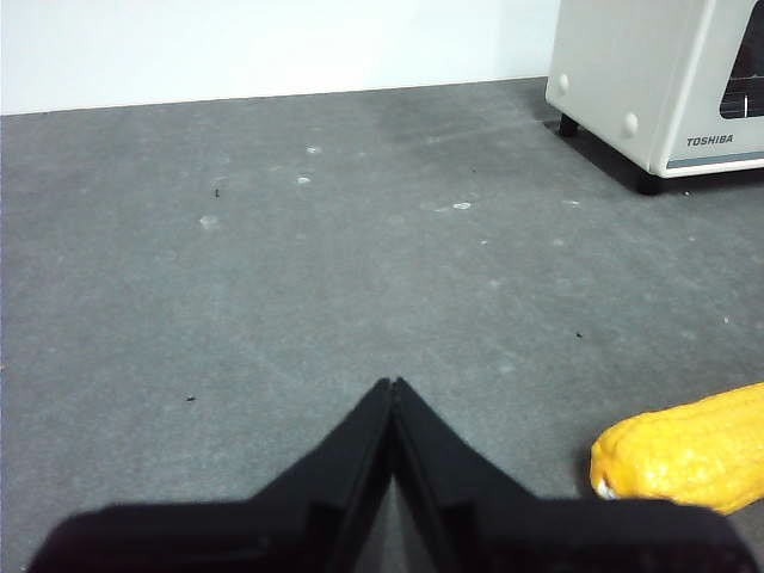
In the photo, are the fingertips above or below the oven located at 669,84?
below
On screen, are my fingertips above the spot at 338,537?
yes
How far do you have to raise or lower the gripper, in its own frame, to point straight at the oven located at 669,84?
7.1 centimetres up
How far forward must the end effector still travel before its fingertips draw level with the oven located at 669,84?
32.5 centimetres
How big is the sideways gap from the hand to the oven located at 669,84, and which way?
20.4 centimetres to the right
